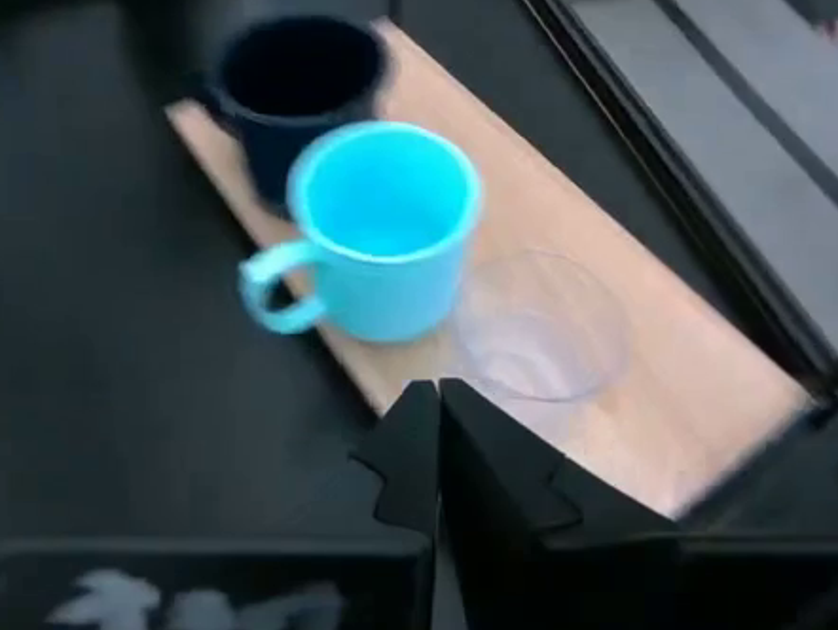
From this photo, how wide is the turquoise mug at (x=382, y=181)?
3.2 inches
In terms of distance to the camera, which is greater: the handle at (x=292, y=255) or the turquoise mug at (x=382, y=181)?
the turquoise mug
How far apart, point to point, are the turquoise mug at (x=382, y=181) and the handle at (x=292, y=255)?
2.9 inches
